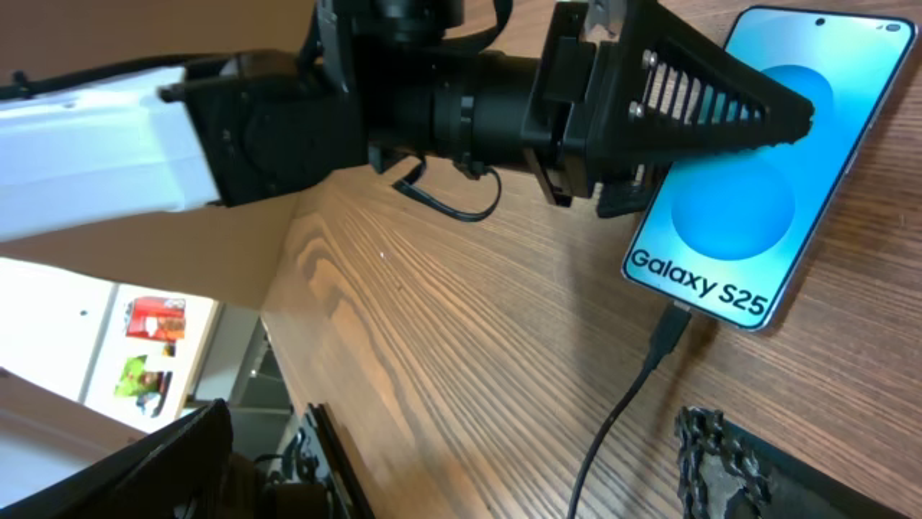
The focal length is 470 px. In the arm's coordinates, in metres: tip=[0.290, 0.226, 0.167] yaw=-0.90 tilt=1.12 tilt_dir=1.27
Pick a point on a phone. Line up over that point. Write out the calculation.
Phone: at (735, 214)
Where the gripper would land: (773, 446)
Error right in the image ≈ 0.011 m, after correcting for the viewing angle (in raw pixels, the point is left of the landing spot)
Error up in the image ≈ 0.105 m
Image right, in the arm's axes = (cos(yaw), sin(yaw)) = (cos(-0.90), sin(-0.90)) = (0.622, -0.783)
Image up, in the arm's axes = (-sin(yaw), cos(yaw)) = (0.783, 0.622)
Move = error right · image right + error up · image up = 0.011 · (0.622, -0.783) + 0.105 · (0.783, 0.622) = (0.089, 0.057) m
Goal = tip + move = (0.290, 0.226) + (0.089, 0.057) = (0.379, 0.283) m
Distance to move = √(0.089² + 0.057²) = 0.106 m
Lined up before moving (within 0.02 m)? 0.106 ≥ 0.02, so no
